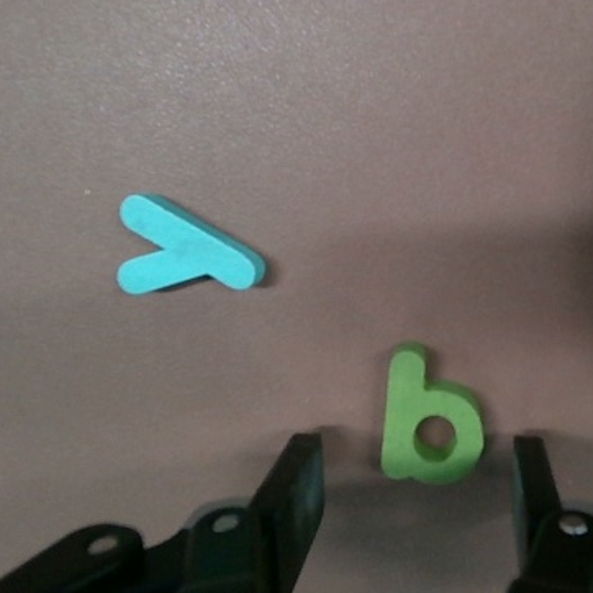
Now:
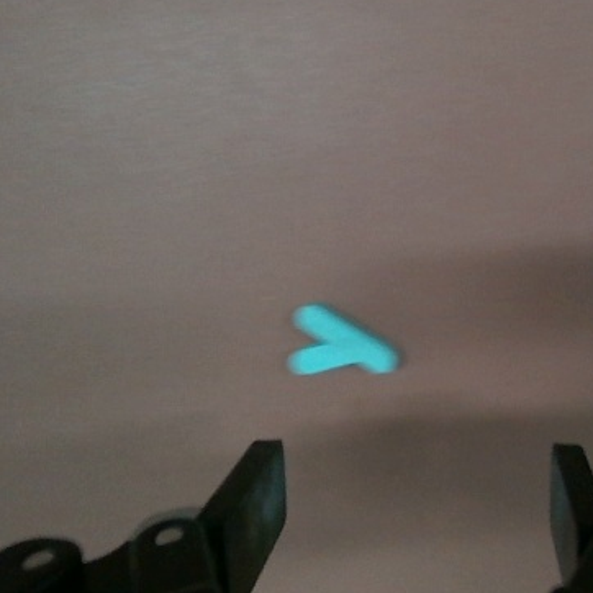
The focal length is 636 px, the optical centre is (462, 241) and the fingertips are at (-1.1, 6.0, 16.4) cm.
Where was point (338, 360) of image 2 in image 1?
[185, 272]
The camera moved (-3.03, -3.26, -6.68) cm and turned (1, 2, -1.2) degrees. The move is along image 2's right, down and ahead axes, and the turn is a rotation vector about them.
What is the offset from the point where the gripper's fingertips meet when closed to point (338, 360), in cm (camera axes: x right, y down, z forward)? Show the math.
In image 1: (185, 272)
Lens distortion: small
Corrected for the turn = (185, 272) rotated by (-1, -2, 1.2) degrees = (157, 278)
Shift in x = 157 - 338 = -181 px
Pixels from centre = 157 - 462 = -305 px
Depth = (focal length × move right - pixels from centre × move ahead) / shift = (636 × (-3.03) - (-305) × (-6.68)) / (-181) = (-1927.08 - 2037.4) / (-181) = -3964.48 / (-181) = 21.9 cm
Right of the camera = (x - centre x) × depth / focal length = (338 - 462) × 21.9 / 636 = -4.3 cm
Down from the camera = (y - centre y) × depth / focal length = (360 - 241) × 21.9 / 636 = 4.1 cm
From the fingertips = (right, down, depth) - fingertips = (-4.3, 4.1, 21.9) - (-1.1, 6.0, 16.4) = (-3.2, -1.9, 5.5) cm
Between the fingers? no
